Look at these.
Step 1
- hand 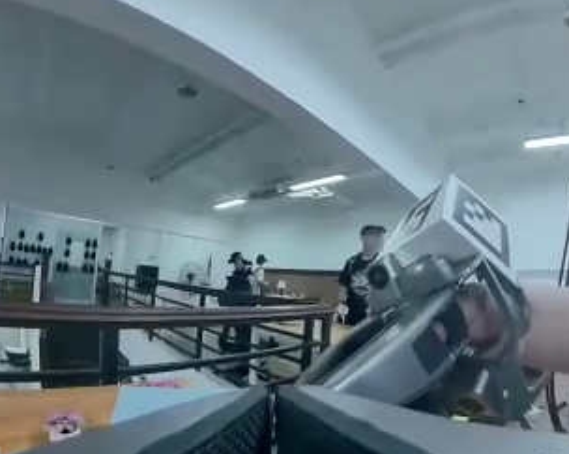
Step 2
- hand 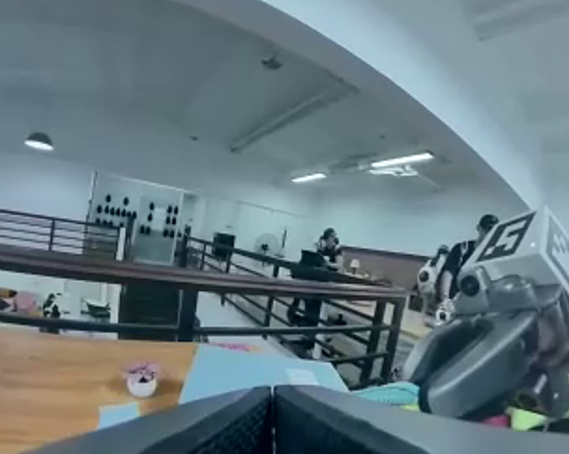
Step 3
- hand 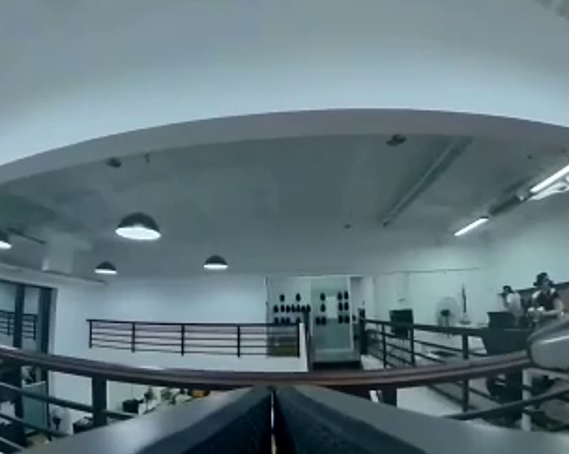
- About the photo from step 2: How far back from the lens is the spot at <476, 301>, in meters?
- The depth is 0.20 m.
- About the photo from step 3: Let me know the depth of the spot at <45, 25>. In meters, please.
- It's 1.71 m away.
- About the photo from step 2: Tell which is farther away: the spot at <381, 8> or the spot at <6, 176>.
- I think the spot at <6, 176>.
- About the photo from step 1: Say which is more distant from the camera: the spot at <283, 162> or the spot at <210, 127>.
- My answer is the spot at <283, 162>.
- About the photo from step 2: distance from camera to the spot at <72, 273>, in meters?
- 0.76 m, roughly.
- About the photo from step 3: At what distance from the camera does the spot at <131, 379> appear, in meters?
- It's 1.01 m away.
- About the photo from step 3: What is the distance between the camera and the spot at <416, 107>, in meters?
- Roughly 1.24 m from the viewpoint.
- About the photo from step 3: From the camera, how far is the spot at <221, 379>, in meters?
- Roughly 1.00 m.
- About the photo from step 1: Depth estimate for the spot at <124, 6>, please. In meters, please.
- It's roughly 0.85 m from the lens.
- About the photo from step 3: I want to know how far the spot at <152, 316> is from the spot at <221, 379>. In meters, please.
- About 6.60 m apart.
